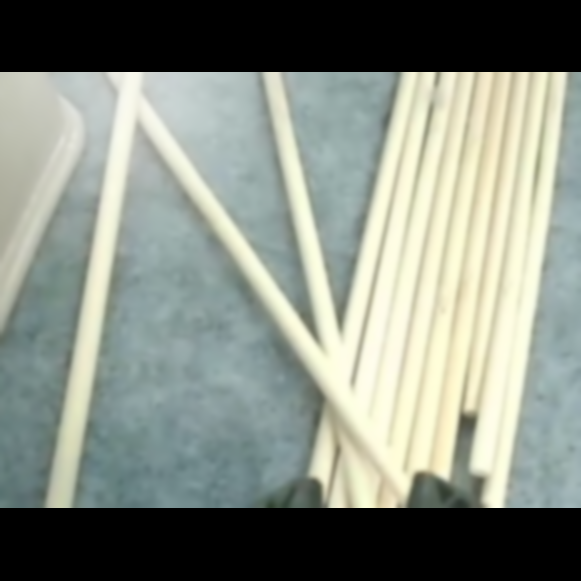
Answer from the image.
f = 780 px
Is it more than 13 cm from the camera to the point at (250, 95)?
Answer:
yes
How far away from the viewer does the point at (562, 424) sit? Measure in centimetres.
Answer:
~18.5 cm
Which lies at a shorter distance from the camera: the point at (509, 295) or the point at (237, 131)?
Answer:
the point at (509, 295)
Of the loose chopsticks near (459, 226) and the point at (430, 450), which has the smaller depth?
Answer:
the point at (430, 450)
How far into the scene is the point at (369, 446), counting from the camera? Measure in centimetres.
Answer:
~17.9 cm
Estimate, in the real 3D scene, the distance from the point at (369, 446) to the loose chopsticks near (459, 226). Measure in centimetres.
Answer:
~6.9 cm
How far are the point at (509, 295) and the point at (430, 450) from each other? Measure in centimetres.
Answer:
~4.8 cm
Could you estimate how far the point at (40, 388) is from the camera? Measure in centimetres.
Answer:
~19.5 cm
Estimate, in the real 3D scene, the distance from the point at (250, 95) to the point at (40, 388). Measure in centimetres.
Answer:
~10.5 cm
